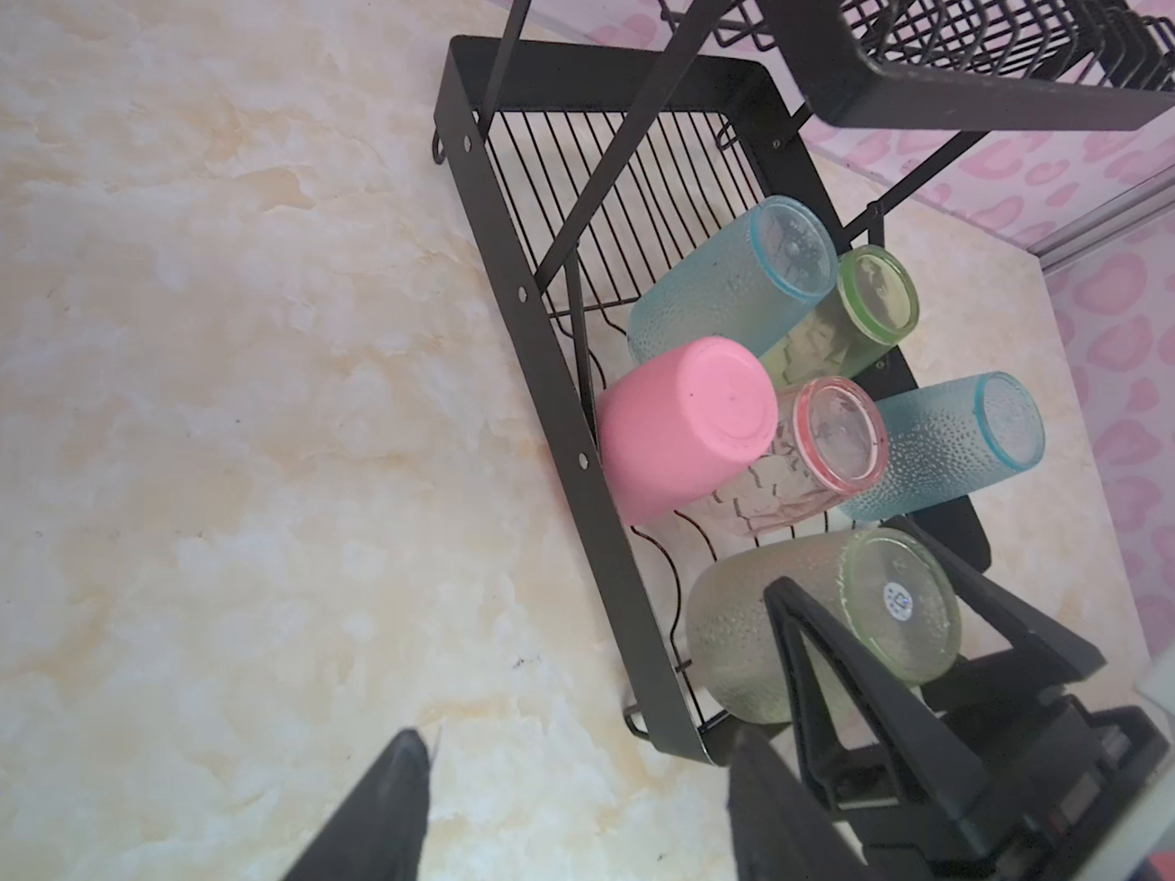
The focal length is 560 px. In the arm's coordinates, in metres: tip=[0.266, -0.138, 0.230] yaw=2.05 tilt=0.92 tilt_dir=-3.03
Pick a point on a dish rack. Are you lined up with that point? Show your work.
Dish rack: pixel (550, 377)
Where the gripper would land if it went straight down: (394, 701)
Offset right in the image ≈ 0.059 m
Offset up in the image ≈ 0.155 m
Image right, in the arm's axes = (cos(yaw), sin(yaw)) = (cos(2.05), sin(2.05)) = (-0.461, 0.887)
Image up, in the arm's axes = (-sin(yaw), cos(yaw)) = (-0.887, -0.461)
Move = offset right × image right + offset up × image up = 0.059 × (-0.461, 0.887) + 0.155 × (-0.887, -0.461) = (-0.165, -0.019) m
New position = tip + move = (0.266, -0.138) + (-0.165, -0.019) = (0.101, -0.157) m
Distance to move = √((-0.165)² + (-0.019)²) = 0.166 m
Lined up (within 0.02 m)? 0.166 ≥ 0.02, so no
